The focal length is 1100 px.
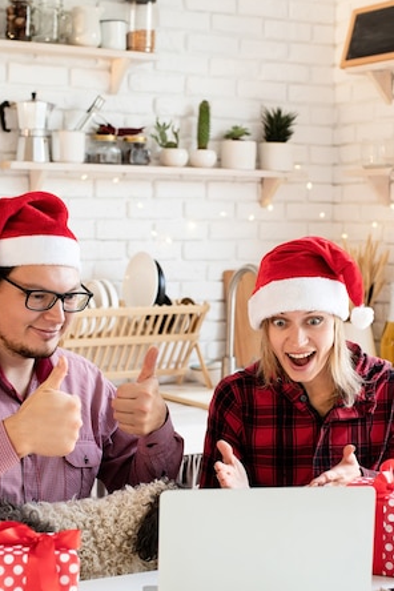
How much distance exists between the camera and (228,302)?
4092 millimetres

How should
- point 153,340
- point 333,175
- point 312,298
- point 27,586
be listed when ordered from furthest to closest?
point 333,175
point 153,340
point 312,298
point 27,586

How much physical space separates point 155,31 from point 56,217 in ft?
5.40

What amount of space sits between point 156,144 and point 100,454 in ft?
6.03

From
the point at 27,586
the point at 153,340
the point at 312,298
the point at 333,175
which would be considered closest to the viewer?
the point at 27,586

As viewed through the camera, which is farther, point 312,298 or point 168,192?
point 168,192

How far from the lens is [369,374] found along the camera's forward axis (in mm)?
2443

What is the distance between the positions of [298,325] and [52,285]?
54cm

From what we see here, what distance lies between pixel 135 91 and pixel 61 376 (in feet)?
7.59

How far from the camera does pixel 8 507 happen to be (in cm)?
192

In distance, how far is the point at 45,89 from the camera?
12.6 feet

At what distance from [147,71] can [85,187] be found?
0.49 meters

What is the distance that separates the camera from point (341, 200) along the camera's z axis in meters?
4.43

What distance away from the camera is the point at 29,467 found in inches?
90.7

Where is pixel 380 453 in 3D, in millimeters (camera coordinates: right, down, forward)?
(395, 340, 2383)

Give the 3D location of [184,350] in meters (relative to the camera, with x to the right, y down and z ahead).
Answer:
(-0.05, 0.20, 3.93)

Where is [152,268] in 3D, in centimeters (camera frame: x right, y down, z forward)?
(-16, -10, 384)

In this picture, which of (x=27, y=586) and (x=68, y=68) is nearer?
(x=27, y=586)

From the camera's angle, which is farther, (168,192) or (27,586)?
(168,192)

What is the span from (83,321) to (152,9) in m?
1.14

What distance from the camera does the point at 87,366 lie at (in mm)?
2544

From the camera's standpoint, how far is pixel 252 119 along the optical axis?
426cm

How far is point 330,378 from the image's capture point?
2.42m
